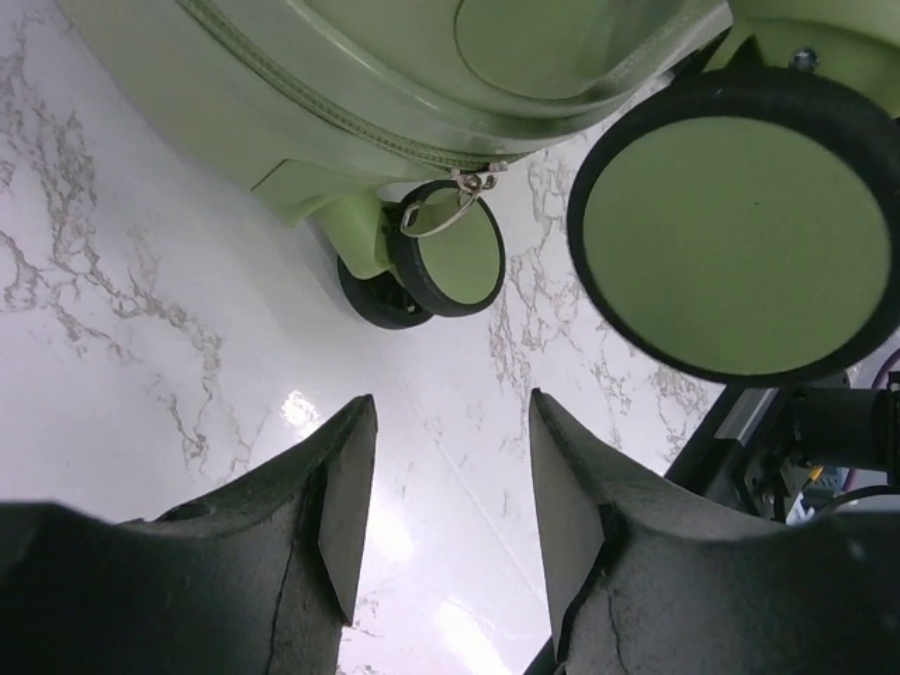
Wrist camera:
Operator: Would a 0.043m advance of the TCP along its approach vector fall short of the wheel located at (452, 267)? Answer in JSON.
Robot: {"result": true}
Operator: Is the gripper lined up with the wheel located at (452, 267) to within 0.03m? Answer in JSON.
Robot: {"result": true}
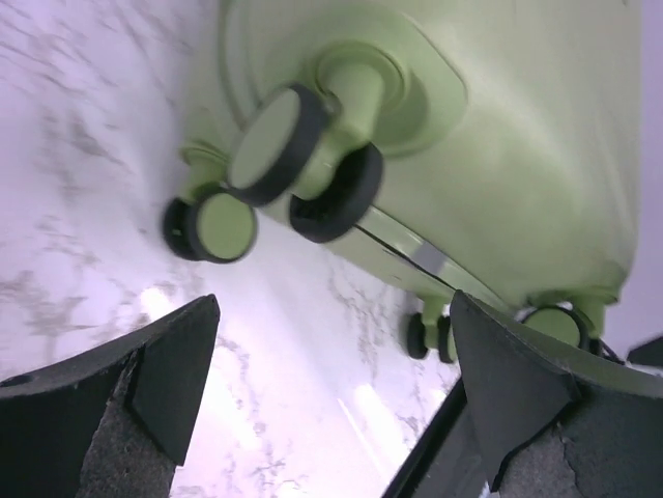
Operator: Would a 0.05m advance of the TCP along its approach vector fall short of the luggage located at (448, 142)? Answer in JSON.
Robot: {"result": true}
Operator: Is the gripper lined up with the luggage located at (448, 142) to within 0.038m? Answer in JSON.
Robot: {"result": false}
